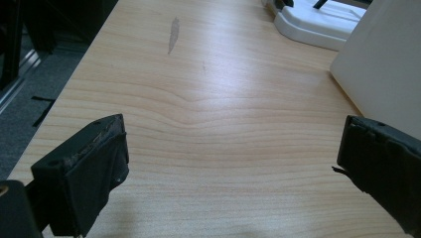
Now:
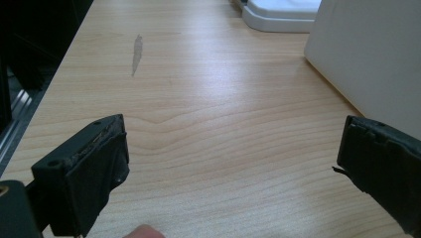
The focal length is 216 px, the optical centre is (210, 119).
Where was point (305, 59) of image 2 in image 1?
[329, 73]
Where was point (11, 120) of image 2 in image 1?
[16, 77]
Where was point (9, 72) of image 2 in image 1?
[23, 30]
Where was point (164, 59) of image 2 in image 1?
[199, 44]
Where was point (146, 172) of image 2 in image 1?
[177, 142]
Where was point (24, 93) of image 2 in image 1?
[34, 53]
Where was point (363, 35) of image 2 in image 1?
[396, 60]
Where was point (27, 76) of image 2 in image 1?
[41, 37]
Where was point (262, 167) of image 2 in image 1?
[283, 160]
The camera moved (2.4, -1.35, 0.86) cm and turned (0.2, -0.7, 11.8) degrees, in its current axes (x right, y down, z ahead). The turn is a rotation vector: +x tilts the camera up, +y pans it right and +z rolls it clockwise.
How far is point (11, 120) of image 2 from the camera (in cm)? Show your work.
Match in image 1: (16, 77)
Lens distortion: small
Without the rotation = (16, 77) rotated by (-0.2, 0.7, -11.8) degrees = (16, 118)
Disparity in x = 16 - 11 = 5 px, too small to triangulate
Estimated depth ~ 110.6 cm
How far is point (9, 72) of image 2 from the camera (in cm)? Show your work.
Match in image 1: (23, 30)
Lens distortion: small
Without the rotation = (23, 30) rotated by (-0.2, 0.7, -11.8) degrees = (14, 71)
Disparity in x = 14 - 9 = 5 px, too small to triangulate
Estimated depth ~ 119.1 cm
